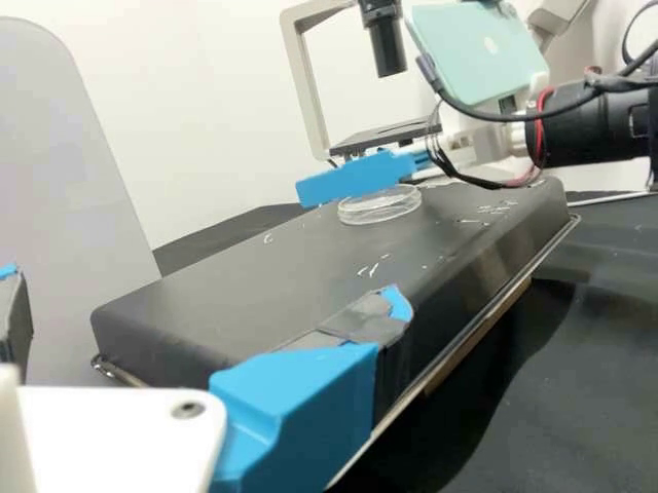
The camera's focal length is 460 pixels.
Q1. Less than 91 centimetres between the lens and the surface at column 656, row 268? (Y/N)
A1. Y.

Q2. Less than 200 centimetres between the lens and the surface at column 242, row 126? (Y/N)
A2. Y.

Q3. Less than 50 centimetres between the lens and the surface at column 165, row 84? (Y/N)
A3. N.

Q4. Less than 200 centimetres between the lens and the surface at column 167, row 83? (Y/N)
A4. Y.

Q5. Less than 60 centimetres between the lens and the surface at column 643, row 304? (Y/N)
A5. Y.

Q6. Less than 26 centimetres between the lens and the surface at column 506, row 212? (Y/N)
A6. N.

